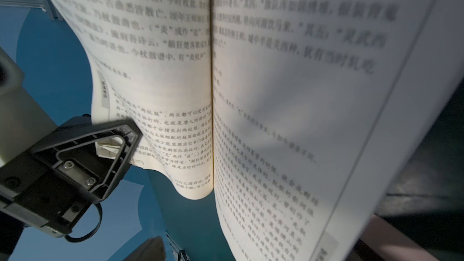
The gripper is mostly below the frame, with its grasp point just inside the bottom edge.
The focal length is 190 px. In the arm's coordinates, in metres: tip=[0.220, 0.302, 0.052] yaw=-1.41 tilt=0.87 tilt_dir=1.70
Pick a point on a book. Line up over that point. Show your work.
Book: pixel (226, 78)
Where the gripper would land: (299, 212)
Offset right in the image ≈ -0.043 m
Offset up in the image ≈ 0.074 m
Image right, in the arm's axes = (cos(yaw), sin(yaw)) = (cos(-1.41), sin(-1.41)) = (0.160, -0.987)
Image up, in the arm's axes = (-sin(yaw), cos(yaw)) = (0.987, 0.160)
Move = offset right × image right + offset up × image up = -0.043 × (0.160, -0.987) + 0.074 × (0.987, 0.160) = (0.066, 0.054) m
Goal = tip + move = (0.220, 0.302) + (0.066, 0.054) = (0.286, 0.356) m
Length of the move = √(0.066² + 0.054²) = 0.085 m
Lined up before moving (within 0.02 m)? 0.085 ≥ 0.02, so no
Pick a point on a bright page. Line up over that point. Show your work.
Bright page: pixel (140, 28)
Where the gripper would land: (299, 212)
Offset right in the image ≈ -0.057 m
Offset up in the image ≈ 0.095 m
Image right, in the arm's axes = (cos(yaw), sin(yaw)) = (cos(-1.41), sin(-1.41)) = (0.160, -0.987)
Image up, in the arm's axes = (-sin(yaw), cos(yaw)) = (0.987, 0.160)
Move = offset right × image right + offset up × image up = -0.057 × (0.160, -0.987) + 0.095 × (0.987, 0.160) = (0.085, 0.071) m
Goal = tip + move = (0.220, 0.302) + (0.085, 0.071) = (0.305, 0.373) m
Length of the move = √(0.085² + 0.071²) = 0.111 m
Lined up before moving (within 0.02 m)? 0.111 ≥ 0.02, so no
